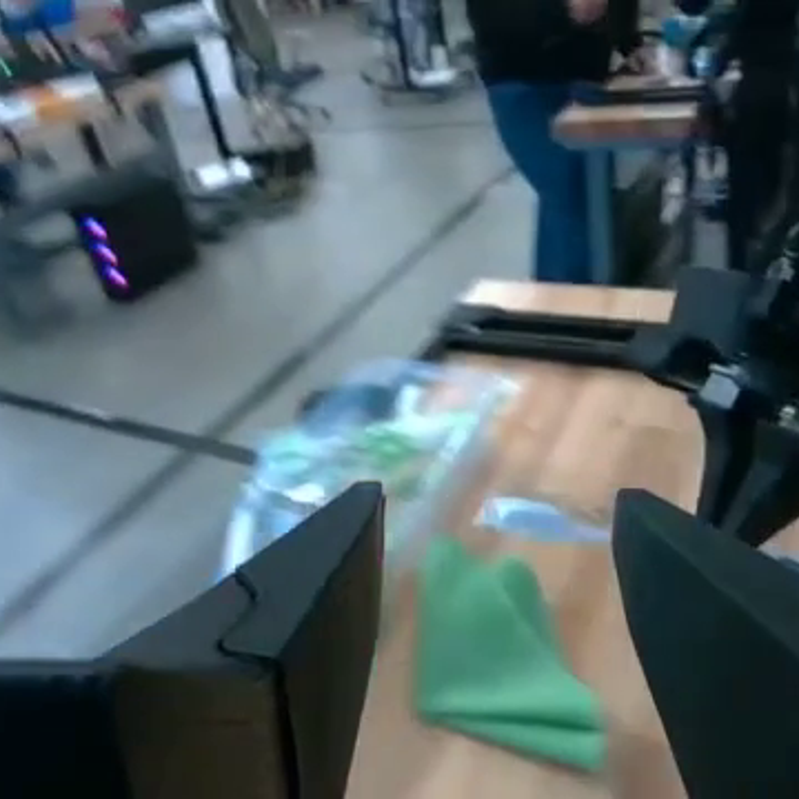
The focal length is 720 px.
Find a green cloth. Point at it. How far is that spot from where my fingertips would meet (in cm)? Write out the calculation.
Where the fingertips would meet: pixel (501, 531), depth: about 11.0 cm
Green cloth: pixel (502, 691), depth: about 46.4 cm
Forward = object depth - fingertip depth = 46.4 - 11.0 = 35.4 cm
Right of the fingertips: about 3.4 cm
Down from the fingertips: about 16.6 cm
Distance = sqrt(forward^2 + right^2 + down^2) = sqrt(35.4^2 + 3.4^2 + 16.6^2) = 39.2 cm
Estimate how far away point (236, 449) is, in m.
2.342
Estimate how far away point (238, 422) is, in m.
2.492
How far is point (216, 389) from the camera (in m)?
2.719
